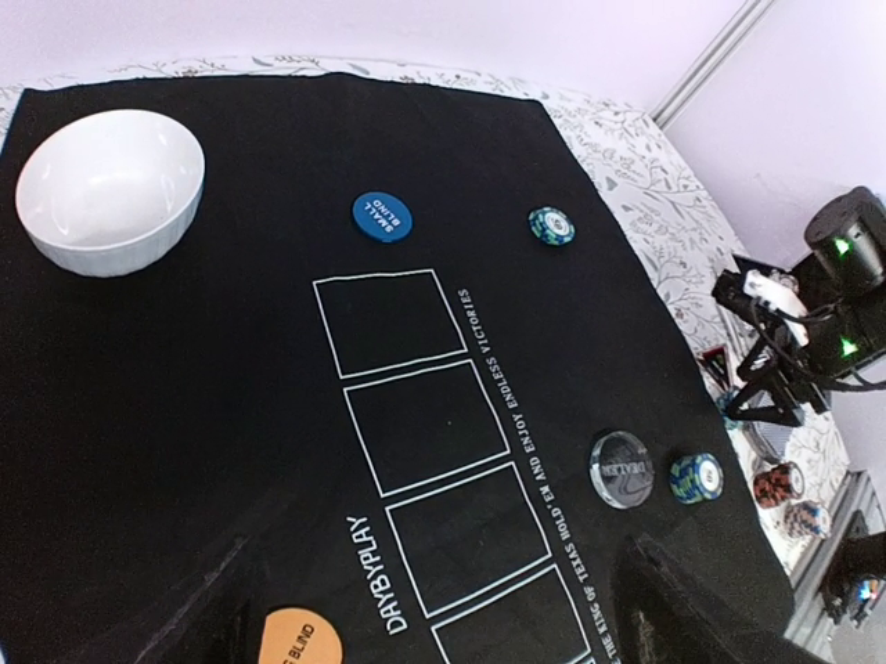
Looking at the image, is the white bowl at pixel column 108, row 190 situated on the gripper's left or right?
With respect to the fingers, the white bowl is located on the left.

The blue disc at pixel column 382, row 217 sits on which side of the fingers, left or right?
To bring the tool in line with the blue disc at pixel column 382, row 217, nudge it left.

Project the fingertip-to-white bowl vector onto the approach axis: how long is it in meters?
The approach-axis offset between the TCP and the white bowl is 0.203 metres.

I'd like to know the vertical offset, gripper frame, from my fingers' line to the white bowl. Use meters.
Seen from the wrist camera, the white bowl sits off the gripper axis vertically, at 0.061 metres up.

